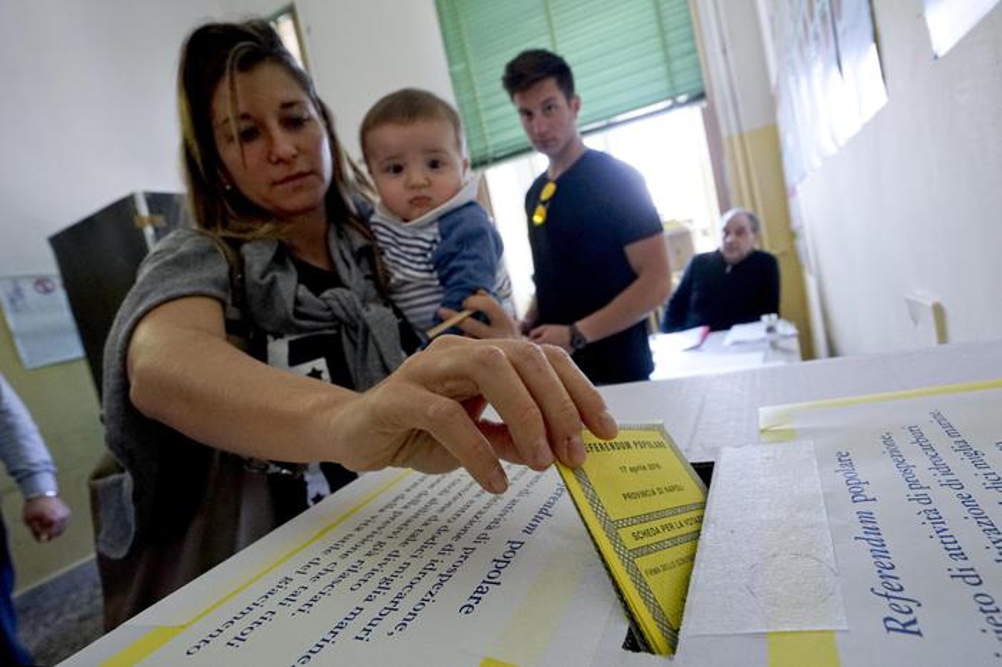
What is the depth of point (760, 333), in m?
2.388
